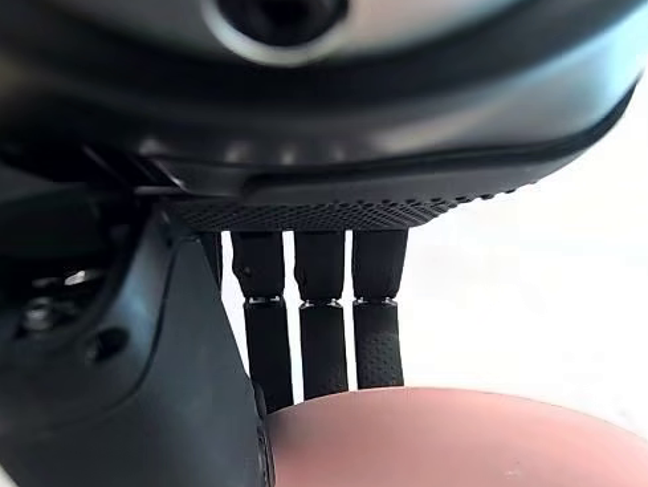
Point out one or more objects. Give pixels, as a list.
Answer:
- pink dish [480,478]

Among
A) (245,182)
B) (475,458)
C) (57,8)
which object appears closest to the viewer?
(57,8)

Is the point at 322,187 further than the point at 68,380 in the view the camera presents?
Yes

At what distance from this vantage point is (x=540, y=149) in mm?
63

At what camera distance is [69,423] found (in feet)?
0.16

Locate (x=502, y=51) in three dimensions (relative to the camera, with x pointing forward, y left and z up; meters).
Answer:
(0.049, -0.021, 0.023)

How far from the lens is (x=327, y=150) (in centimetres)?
5.9

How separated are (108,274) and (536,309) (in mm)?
611

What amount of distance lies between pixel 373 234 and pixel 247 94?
0.250ft

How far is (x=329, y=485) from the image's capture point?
3.87 inches

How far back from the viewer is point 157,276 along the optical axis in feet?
0.19

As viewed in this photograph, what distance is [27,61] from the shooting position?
0.04 metres

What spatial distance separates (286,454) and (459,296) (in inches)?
20.27

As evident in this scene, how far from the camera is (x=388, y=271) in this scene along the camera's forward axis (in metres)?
0.13

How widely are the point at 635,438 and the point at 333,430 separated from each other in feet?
0.27

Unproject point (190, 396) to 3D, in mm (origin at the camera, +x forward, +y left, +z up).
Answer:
(62, 21, -24)

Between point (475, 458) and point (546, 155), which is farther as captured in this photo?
point (475, 458)

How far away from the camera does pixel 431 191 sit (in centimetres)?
7.1
